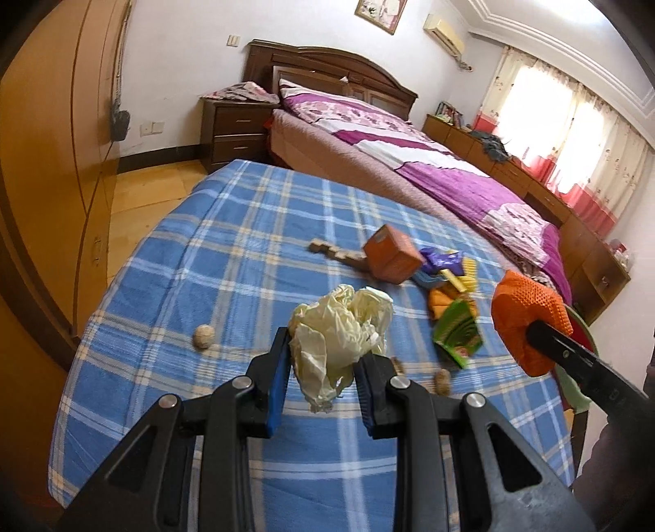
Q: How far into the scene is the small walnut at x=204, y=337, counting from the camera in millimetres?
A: about 170 millimeters
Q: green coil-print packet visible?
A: yep
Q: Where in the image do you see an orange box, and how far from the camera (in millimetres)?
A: x=391, y=254, 254 millimeters
